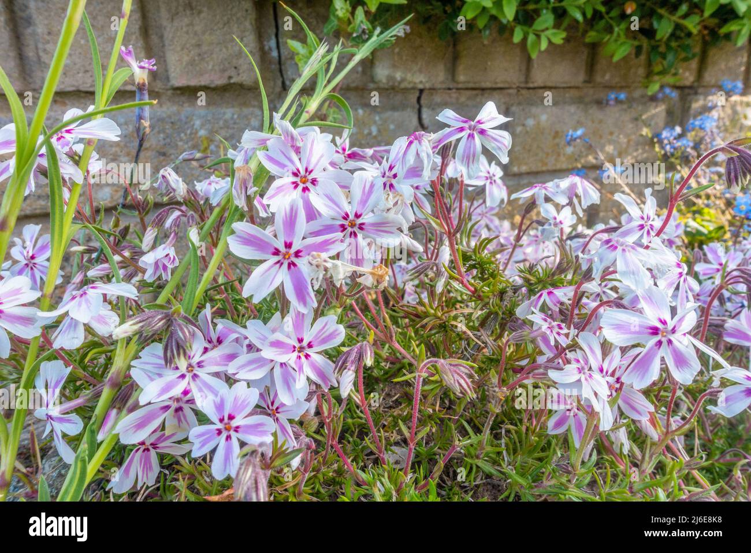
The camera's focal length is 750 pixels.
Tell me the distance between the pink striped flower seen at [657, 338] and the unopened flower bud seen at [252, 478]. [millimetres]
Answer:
94 millimetres
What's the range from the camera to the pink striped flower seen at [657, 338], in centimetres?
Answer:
16.8 centimetres
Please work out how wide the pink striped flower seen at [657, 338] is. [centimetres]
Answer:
2.2 centimetres
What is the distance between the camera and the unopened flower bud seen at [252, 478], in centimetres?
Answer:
14.1 centimetres
